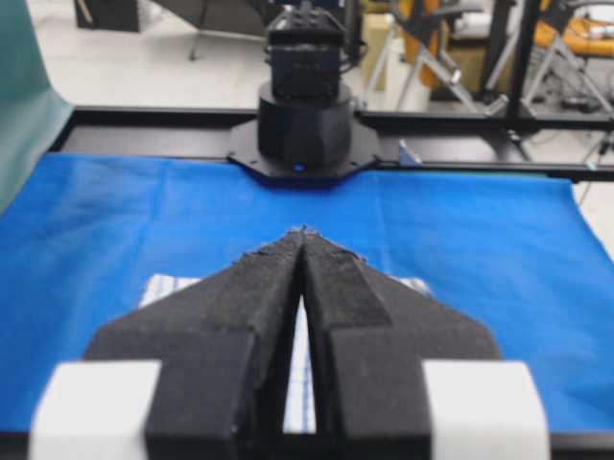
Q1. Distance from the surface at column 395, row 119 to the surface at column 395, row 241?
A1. ~34.2cm

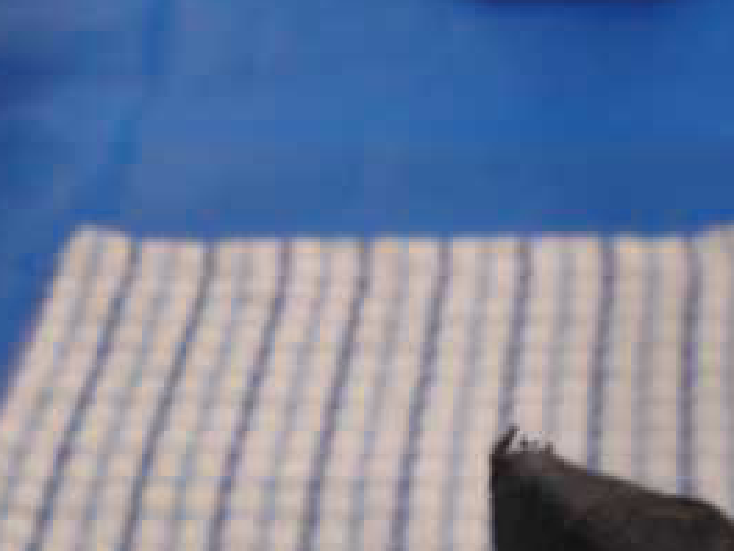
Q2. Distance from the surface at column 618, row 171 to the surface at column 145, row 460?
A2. ~21.0cm

